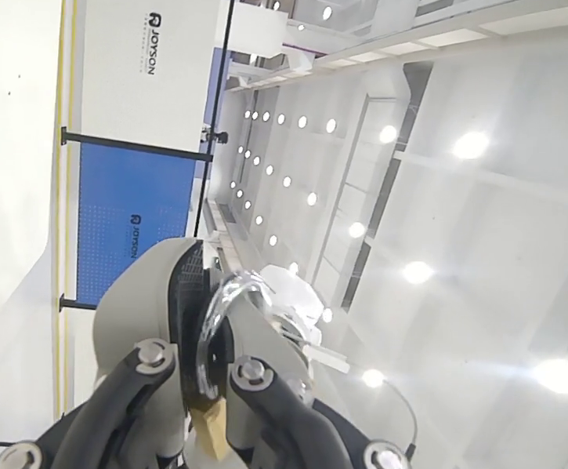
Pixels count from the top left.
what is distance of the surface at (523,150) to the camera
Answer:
305.7 inches.
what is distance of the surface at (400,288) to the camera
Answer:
351.7 inches.
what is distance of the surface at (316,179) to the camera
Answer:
445.8 inches.
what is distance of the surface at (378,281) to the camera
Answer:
372.3 inches.
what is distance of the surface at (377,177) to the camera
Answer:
399.4 inches.
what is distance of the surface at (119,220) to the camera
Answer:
127.3 inches.
